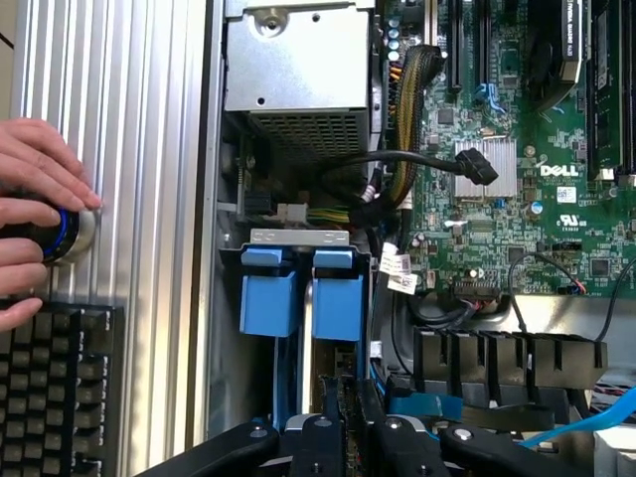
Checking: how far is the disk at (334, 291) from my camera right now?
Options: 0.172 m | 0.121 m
0.172 m
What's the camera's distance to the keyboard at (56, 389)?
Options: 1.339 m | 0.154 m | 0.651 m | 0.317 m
0.317 m
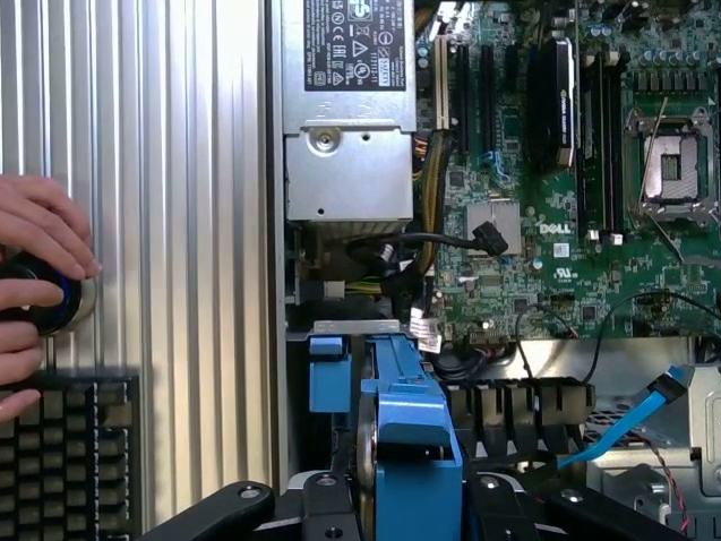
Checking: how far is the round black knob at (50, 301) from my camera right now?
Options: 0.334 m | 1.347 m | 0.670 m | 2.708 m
0.334 m
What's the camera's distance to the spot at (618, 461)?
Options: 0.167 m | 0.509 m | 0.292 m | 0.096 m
0.292 m
